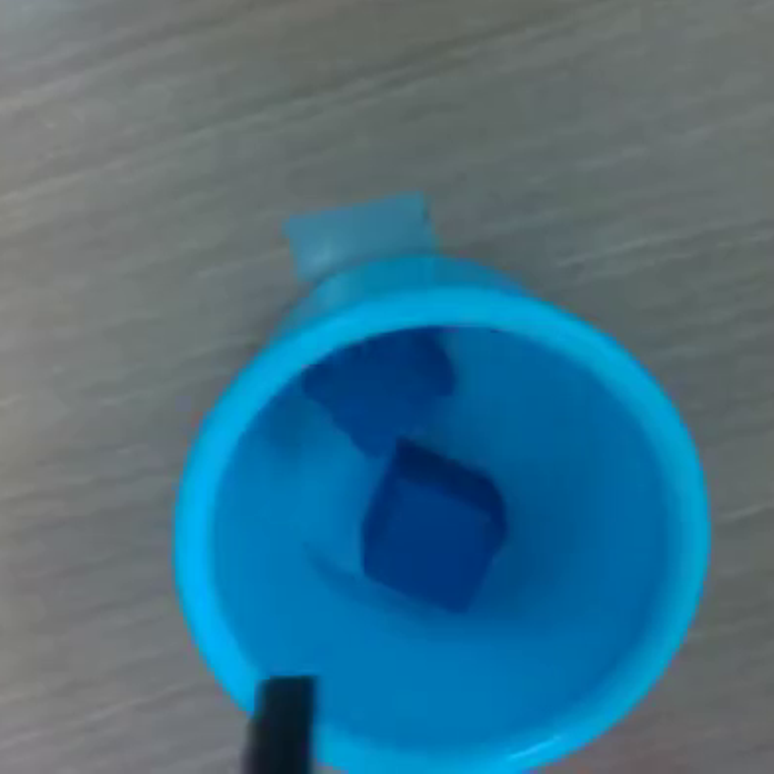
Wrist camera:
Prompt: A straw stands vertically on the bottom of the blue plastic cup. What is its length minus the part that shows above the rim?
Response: About 71 mm

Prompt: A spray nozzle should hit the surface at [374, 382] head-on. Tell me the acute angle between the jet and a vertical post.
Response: About 5°

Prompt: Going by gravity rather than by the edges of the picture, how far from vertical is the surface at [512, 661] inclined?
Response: About 7°

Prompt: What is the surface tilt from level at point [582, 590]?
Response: About 86°

